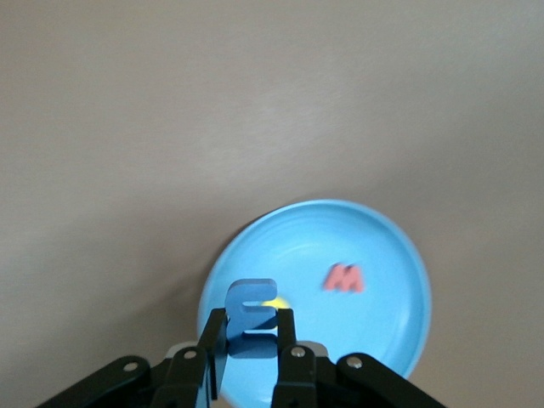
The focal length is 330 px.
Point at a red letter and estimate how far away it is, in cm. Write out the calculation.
Position in the image: (344, 279)
Endpoints: (328, 276), (360, 279)
Size in pixels = √((360 − 328)² + (279 − 276)²) = 32 px
True size ≈ 2.9 cm
Distance = focal length × true size ÷ size in pixels = 330 × 2.9 ÷ 32 = 29.9 cm
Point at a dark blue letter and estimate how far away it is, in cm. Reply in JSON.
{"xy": [250, 327], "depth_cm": 14.8}
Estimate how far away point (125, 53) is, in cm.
25.6
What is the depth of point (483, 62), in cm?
30.8
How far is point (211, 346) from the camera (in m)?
0.12
